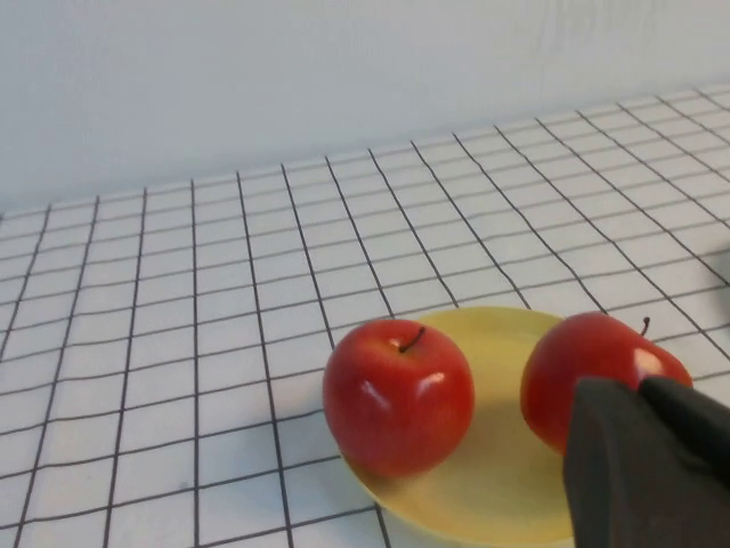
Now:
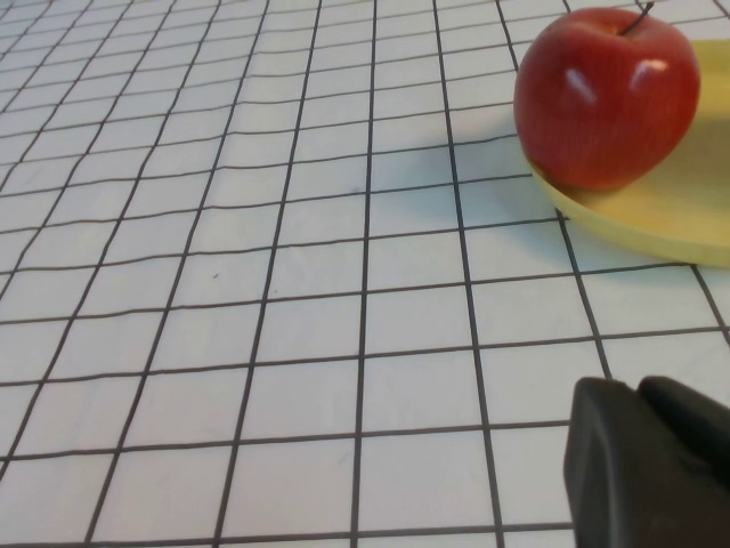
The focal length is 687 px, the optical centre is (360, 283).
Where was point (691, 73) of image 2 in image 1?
[465, 381]
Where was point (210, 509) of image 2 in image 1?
out of view
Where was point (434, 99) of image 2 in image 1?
[255, 366]
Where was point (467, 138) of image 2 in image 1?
[289, 412]
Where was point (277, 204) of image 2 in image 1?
[104, 511]
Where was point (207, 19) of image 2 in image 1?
[23, 272]
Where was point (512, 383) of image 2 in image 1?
out of view
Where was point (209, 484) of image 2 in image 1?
out of view
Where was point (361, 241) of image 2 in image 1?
out of view
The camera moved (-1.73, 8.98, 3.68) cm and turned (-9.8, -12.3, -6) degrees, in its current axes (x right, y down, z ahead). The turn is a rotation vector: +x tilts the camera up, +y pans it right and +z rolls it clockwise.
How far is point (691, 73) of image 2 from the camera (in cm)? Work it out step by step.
Same point in image 1: (465, 381)
Lens distortion: small
Corrected for the turn = (465, 381) rotated by (9.8, 12.3, 6) degrees = (616, 284)
Parallax in y = 284 - 73 = 211 px
Pixels from centre = 284 - 283 = 1 px
Depth = (focal length * move down - pixels from centre * move ahead) / parallax = (687 * 8.98 - 1 * 3.68) / 211 = (6169.26 - 3.68) / 211 = 6165.58 / 211 = 29.2 cm
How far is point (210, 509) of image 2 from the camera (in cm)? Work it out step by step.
Same point in image 1: out of view, so can't triangulate
Depth by eye ~ 25.1 cm
